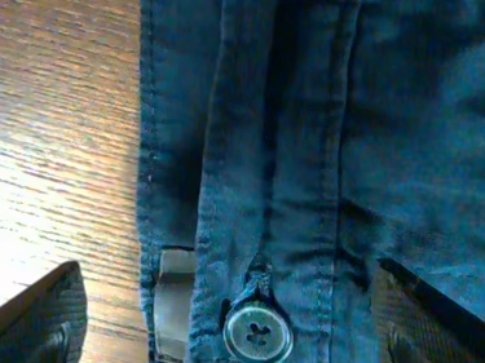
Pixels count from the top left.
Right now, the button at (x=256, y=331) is 2.7 cm from the gripper tips.
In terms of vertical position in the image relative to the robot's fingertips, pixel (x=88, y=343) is further down.
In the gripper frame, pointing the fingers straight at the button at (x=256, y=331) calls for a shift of 0.8 cm to the right and 2.5 cm down.
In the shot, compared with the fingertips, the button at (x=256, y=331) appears lower.
